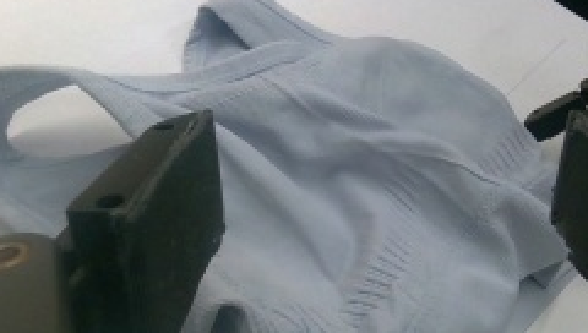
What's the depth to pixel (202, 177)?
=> 10.6 cm
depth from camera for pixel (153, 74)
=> 35.2 cm
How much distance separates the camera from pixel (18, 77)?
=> 26.8 cm
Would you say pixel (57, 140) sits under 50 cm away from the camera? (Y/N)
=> Y
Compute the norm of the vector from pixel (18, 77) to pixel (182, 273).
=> 21.1 cm
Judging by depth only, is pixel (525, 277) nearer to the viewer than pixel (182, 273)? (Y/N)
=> N
